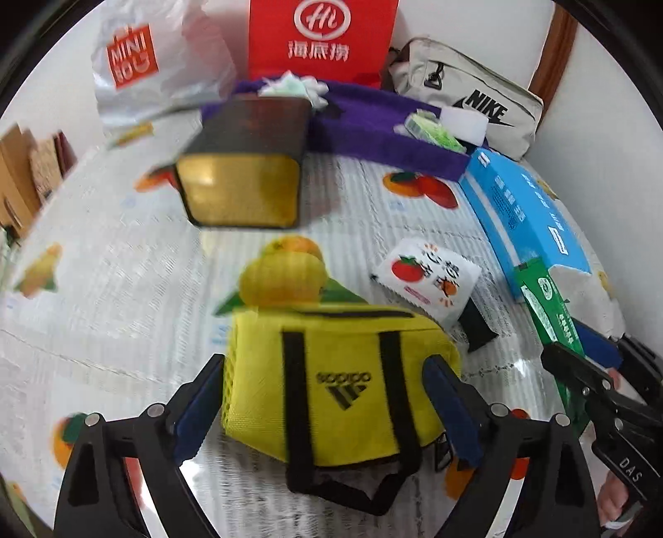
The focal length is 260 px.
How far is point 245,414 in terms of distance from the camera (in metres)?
0.09

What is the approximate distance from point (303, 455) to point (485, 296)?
16.8 centimetres

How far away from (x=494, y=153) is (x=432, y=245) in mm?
152

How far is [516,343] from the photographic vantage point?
0.15m

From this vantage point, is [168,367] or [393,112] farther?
[393,112]

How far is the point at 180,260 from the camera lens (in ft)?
0.49

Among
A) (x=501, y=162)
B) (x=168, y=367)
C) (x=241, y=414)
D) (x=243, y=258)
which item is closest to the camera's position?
(x=241, y=414)

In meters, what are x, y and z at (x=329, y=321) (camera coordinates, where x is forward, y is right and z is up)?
(0.113, 0.001, -0.015)

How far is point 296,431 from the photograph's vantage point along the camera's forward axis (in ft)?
0.28

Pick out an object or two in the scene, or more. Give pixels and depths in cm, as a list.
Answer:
- small white tomato-print sachet (429,282): 15.8 cm
- dark box (245,166): 12.7 cm

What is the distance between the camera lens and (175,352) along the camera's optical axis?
0.389 ft

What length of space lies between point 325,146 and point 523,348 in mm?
255

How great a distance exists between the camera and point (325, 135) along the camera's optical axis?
219 mm

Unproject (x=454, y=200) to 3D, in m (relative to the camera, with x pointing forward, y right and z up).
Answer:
(0.232, 0.133, 0.091)

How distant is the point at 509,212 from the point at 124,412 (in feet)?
1.02

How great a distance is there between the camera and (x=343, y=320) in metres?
0.12

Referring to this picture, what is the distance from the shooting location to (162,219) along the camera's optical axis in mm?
167

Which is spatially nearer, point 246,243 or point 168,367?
point 168,367
